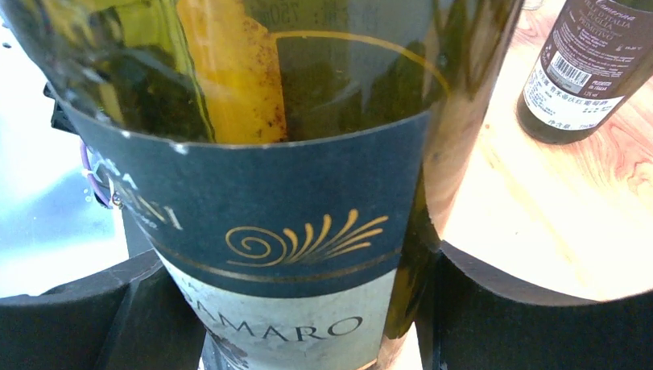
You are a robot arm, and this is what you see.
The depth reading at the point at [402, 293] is 81 millimeters.
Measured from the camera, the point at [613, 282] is 280 millimeters away.
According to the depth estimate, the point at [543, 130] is 313 millimeters from the camera.
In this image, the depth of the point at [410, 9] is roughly 43 millimeters.
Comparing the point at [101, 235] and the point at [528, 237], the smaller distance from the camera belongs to the point at [528, 237].
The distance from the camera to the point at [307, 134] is 47 millimeters.
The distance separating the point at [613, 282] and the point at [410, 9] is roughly 341 millimeters.
